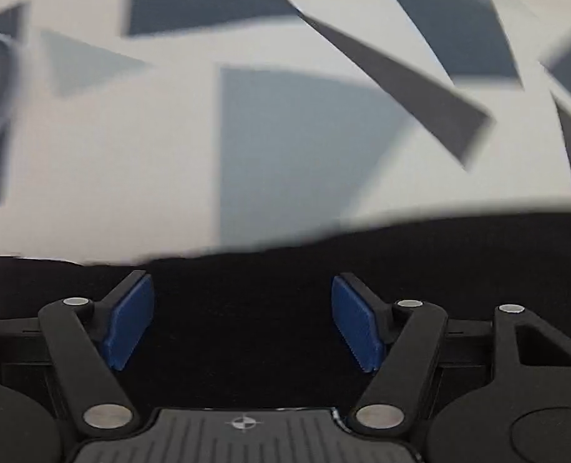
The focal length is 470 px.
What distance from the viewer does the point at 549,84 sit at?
286 mm

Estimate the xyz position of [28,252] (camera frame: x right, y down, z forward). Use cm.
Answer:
(-10.4, 1.1, 17.0)

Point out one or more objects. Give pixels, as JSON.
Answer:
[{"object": "black garment", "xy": [457, 275]}]

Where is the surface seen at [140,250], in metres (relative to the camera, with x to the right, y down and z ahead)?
(-0.058, 0.009, 0.182)

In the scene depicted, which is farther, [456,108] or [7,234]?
[456,108]

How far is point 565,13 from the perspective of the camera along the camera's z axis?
36.0 cm

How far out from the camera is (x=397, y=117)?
0.23 metres

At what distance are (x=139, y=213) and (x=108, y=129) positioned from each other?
48 mm

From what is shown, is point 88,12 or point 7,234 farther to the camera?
point 88,12

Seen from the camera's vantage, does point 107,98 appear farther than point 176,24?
No

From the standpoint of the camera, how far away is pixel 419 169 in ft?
0.72

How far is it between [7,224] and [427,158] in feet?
0.65

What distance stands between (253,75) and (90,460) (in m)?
0.21

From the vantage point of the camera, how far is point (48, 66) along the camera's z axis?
21.2cm

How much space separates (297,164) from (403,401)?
155 millimetres

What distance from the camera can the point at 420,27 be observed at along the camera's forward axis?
0.28m

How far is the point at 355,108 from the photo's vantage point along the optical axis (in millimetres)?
233

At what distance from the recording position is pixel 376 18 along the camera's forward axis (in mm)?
275
